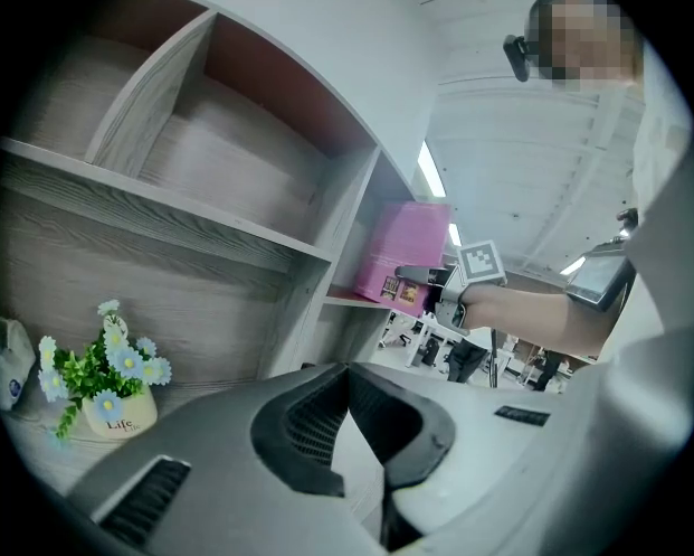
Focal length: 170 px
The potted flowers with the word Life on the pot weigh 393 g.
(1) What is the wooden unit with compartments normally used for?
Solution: It is normally used for storing or displaying things such as books and ornaments.
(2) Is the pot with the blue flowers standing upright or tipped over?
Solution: The flower pot is standing upright.
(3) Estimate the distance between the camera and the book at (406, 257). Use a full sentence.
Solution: Measured from the camera, the book at (406, 257) is 346 millimeters away.
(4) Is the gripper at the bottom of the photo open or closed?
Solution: Closed, or nearly so
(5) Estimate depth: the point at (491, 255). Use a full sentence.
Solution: Seen from the camera, the point at (491, 255) lies at a depth of 216 millimeters.
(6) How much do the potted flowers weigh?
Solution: 393 g
